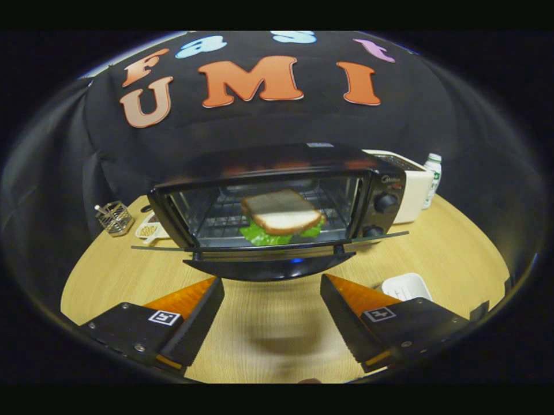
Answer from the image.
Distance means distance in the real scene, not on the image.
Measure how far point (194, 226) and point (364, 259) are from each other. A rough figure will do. 0.33 metres
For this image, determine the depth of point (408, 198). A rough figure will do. 0.33 metres
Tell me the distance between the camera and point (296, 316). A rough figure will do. 0.24 metres
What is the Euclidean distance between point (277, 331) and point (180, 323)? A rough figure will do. 0.21 metres
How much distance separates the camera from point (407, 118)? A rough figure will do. 0.61 metres
